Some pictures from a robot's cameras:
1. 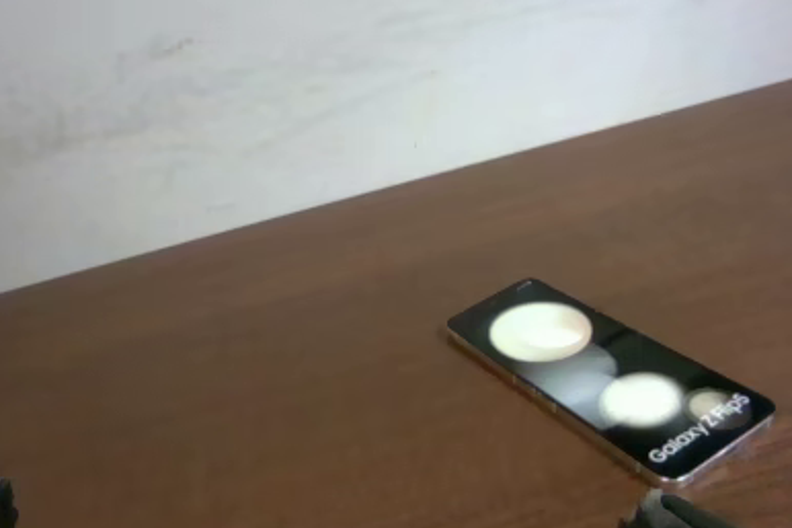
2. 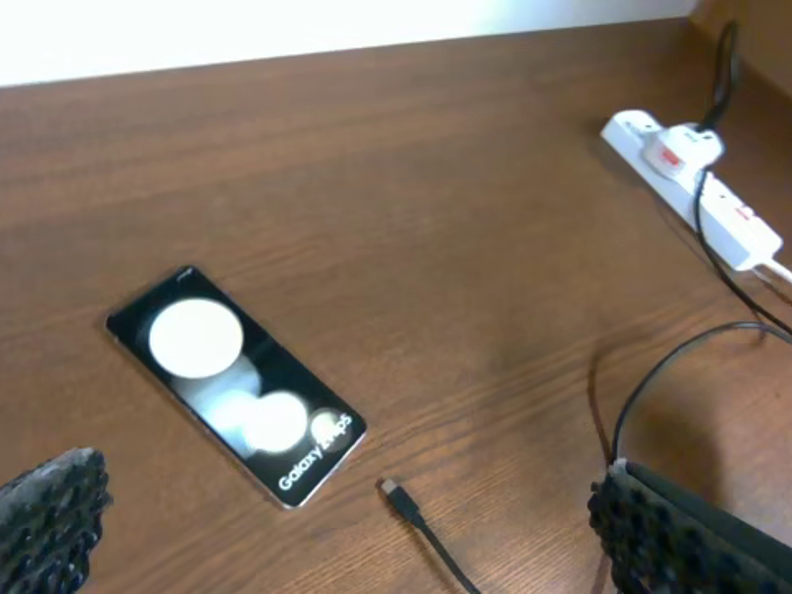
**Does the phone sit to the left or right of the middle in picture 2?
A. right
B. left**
B

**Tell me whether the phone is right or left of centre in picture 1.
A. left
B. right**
B

